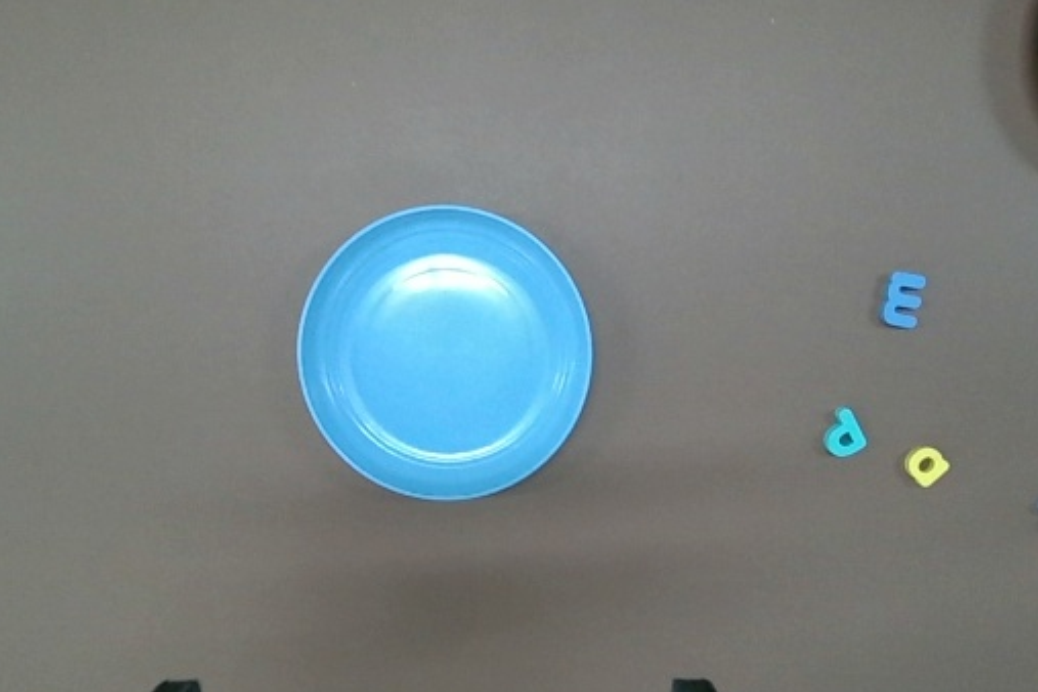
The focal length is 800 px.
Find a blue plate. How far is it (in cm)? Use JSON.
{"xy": [445, 338], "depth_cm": 54.7}
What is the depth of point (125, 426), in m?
0.559
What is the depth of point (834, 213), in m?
0.540
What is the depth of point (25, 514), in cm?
56.6
